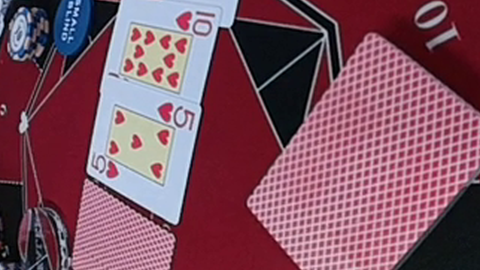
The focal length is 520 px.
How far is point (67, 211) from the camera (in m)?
0.300
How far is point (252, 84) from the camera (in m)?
0.234
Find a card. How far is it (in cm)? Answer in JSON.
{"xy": [163, 41], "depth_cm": 27.2}
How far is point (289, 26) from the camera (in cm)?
22.8
